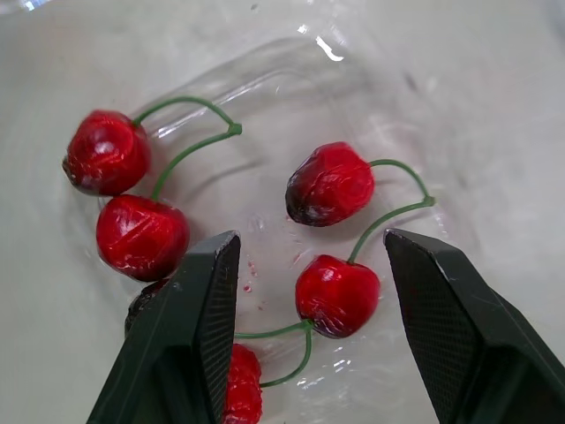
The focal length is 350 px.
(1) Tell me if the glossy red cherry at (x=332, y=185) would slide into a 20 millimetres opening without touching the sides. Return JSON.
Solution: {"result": false}
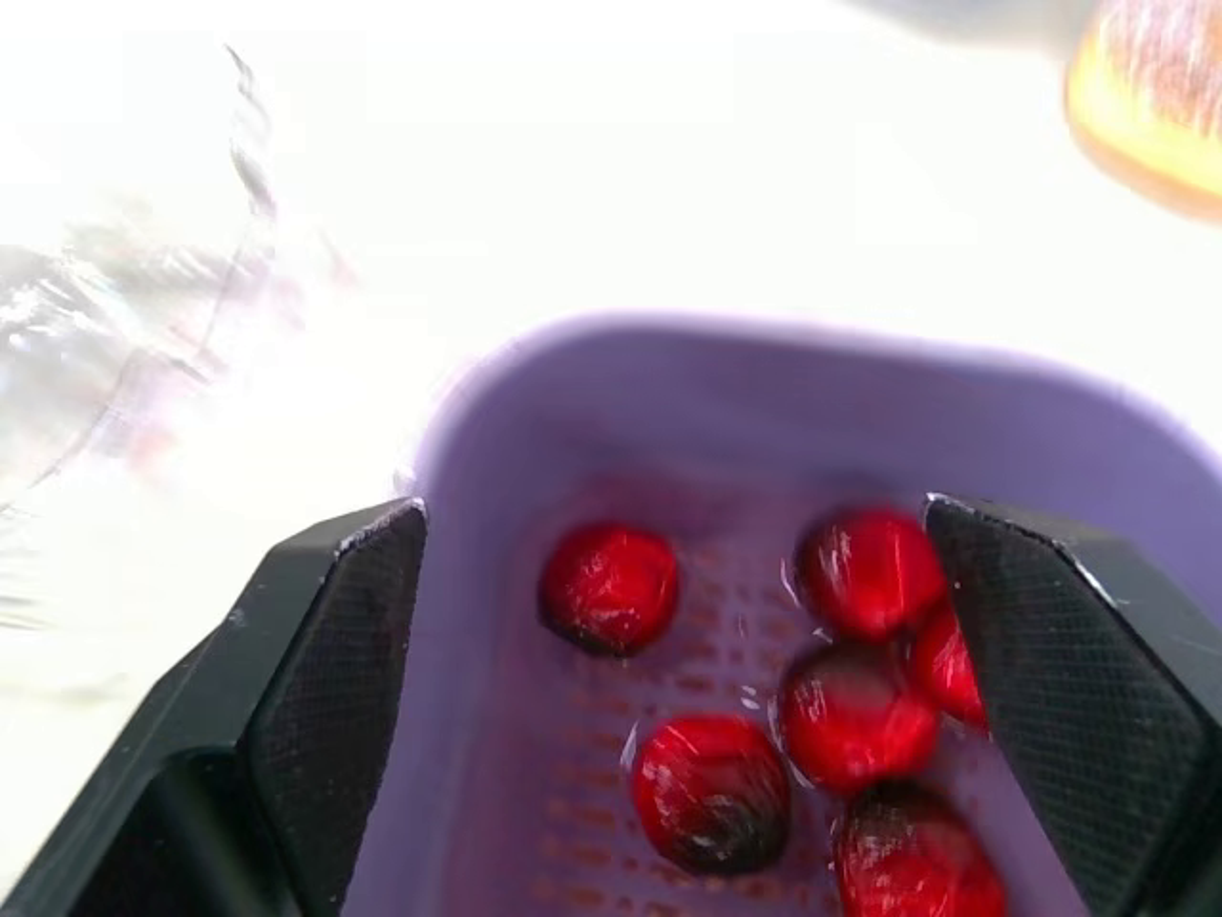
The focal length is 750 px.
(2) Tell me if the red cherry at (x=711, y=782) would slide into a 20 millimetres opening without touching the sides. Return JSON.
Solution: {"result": false}
